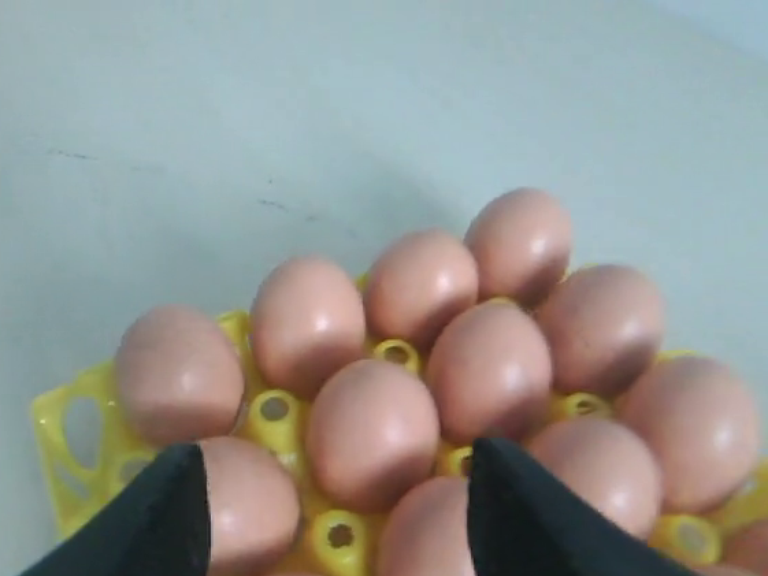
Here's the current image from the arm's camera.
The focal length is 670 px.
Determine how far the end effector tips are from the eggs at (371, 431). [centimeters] 8.3 centimeters
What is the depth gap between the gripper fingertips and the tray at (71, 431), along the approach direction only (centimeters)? 12.7 centimeters
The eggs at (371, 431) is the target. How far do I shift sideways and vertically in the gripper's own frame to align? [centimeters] Right 1.3 centimeters and down 3.4 centimeters
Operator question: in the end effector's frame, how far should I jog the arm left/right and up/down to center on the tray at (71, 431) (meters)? Left 0.098 meters and down 0.064 meters
